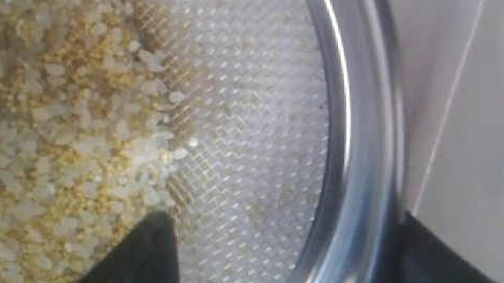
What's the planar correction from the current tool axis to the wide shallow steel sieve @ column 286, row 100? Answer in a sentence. To center the wide shallow steel sieve @ column 286, row 100 on the tool axis, the gripper moves 0.4 centimetres to the right and 2.9 centimetres up.
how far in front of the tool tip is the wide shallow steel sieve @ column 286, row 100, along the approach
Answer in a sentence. The remaining forward travel before the fingers are even with the wide shallow steel sieve @ column 286, row 100 is 2.6 centimetres.
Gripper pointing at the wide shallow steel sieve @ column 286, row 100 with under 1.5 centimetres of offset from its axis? no
